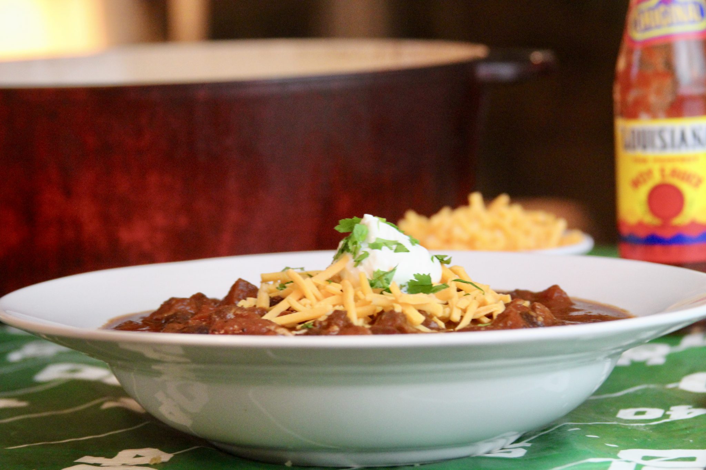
If you measured straight from the point at (663,51) to the red chili sauce at pixel (340,325) with a ruler, what would you get? Answer: approximately 28 cm
what is distance of the red chili sauce at pixel (340,325) to the camera Answer: approximately 43 cm
How far apart, point to point, are the dollop of sour cream at pixel (391,257) and the shredded cheddar cheese at pixel (373,301)? Answer: approximately 4 cm
